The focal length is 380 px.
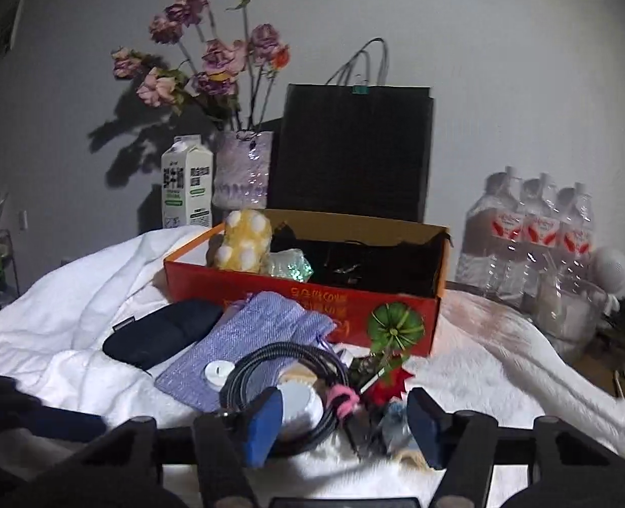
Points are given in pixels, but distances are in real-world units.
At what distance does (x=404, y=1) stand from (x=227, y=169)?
1.483 ft

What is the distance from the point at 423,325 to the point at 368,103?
376 mm

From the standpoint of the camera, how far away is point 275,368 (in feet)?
0.880

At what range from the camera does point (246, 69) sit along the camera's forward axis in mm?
564

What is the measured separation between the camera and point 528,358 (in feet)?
0.955

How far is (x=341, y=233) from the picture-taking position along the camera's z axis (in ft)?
1.880

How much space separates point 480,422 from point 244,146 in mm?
625

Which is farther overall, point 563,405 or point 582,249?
point 582,249

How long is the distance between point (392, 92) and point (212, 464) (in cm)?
57.0

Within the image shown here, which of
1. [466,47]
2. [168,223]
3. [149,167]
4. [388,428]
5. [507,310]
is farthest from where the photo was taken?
[149,167]

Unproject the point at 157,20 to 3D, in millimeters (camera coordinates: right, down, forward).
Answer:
(-292, -441, 559)

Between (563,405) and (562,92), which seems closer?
(563,405)

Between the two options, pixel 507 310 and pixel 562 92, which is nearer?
pixel 507 310

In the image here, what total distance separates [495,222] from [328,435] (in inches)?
18.62

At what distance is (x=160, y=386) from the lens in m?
0.266

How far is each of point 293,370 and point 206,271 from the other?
191 mm

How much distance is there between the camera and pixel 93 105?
0.957 m

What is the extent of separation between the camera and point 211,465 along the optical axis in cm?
6.4

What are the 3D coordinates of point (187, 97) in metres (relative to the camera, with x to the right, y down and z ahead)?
(-0.232, -0.293, 0.631)

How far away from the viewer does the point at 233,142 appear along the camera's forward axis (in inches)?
25.19

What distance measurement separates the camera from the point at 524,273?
0.584 m

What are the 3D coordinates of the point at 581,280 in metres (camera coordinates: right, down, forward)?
(0.445, 0.031, 0.512)

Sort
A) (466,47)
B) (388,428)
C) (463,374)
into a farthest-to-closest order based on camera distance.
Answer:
(466,47) → (463,374) → (388,428)
